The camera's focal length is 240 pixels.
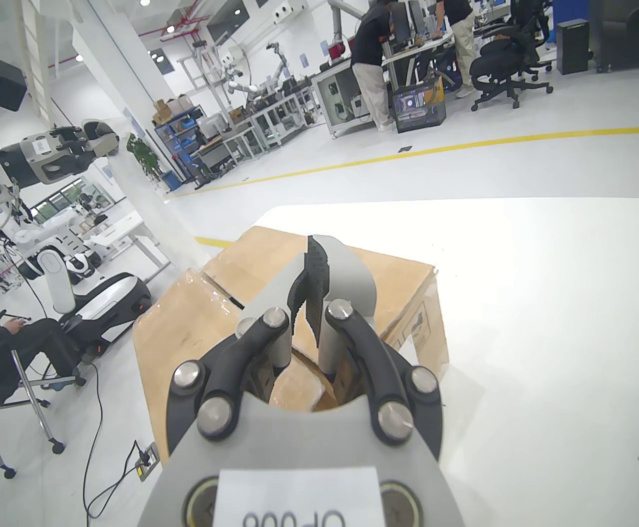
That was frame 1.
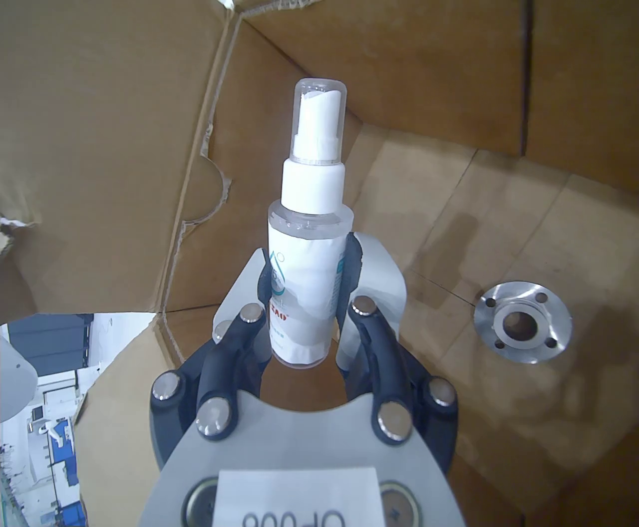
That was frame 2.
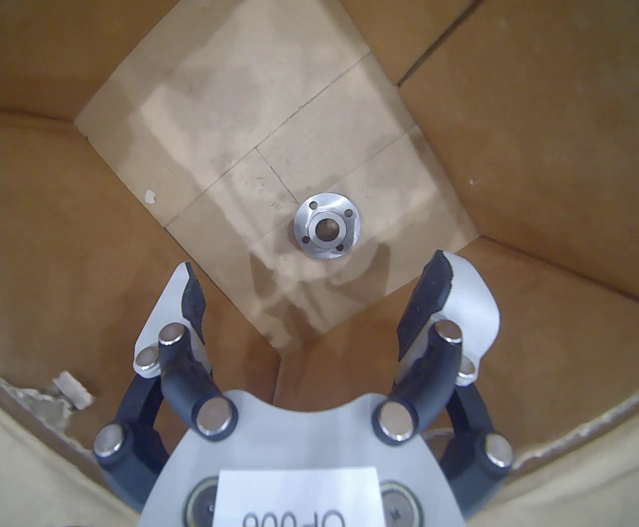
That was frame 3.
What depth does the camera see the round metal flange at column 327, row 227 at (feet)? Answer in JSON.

{"value_ft": 0.6}

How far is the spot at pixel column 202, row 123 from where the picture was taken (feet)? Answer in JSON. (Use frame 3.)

{"value_ft": 0.6}

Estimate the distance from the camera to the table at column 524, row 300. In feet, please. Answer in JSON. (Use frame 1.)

{"value_ft": 1.0}

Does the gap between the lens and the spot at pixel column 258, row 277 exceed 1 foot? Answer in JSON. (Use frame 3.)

{"value": false}

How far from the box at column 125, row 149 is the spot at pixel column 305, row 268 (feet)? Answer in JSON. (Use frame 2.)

{"value_ft": 0.4}

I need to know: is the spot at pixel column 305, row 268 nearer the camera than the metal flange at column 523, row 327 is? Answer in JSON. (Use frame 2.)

{"value": true}

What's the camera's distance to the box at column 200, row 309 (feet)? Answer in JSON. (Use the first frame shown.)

{"value_ft": 0.9}

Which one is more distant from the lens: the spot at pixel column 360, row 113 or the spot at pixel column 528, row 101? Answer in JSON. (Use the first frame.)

{"value": "spot at pixel column 360, row 113"}

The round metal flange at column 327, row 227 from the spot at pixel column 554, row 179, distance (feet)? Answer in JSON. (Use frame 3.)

{"value_ft": 0.4}

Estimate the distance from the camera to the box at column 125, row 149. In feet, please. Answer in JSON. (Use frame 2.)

{"value_ft": 0.5}

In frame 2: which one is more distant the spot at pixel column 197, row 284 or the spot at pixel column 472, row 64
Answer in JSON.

{"value": "spot at pixel column 197, row 284"}

